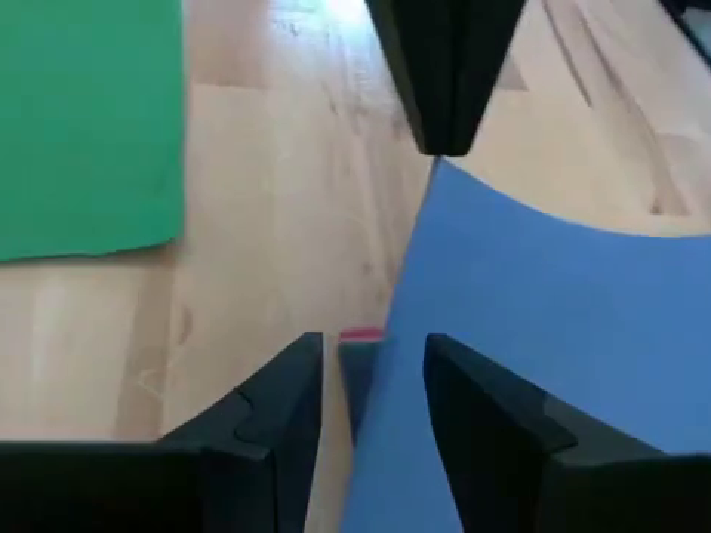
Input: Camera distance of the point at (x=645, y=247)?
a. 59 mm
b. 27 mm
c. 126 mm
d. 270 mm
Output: d
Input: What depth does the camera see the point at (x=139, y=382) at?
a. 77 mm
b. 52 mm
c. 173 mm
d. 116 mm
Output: c
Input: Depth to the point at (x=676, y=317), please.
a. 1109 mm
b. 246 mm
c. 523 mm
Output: b
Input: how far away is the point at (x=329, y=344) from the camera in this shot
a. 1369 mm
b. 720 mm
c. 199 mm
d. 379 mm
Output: c
